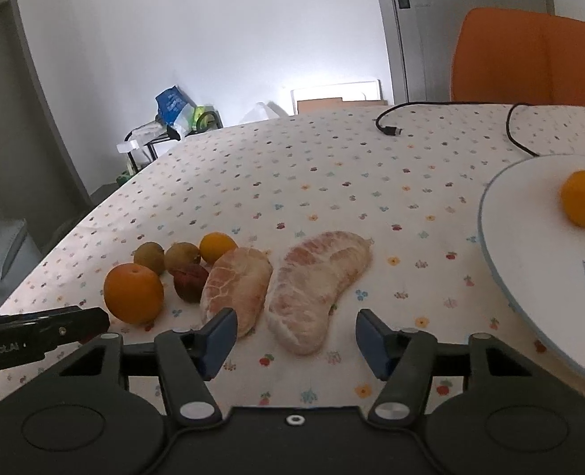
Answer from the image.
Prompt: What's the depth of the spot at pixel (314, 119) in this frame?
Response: roughly 17.7 inches

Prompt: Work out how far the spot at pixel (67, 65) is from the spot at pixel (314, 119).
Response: roughly 95.9 inches

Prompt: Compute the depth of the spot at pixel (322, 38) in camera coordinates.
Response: roughly 55.1 inches

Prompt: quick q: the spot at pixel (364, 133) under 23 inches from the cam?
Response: yes

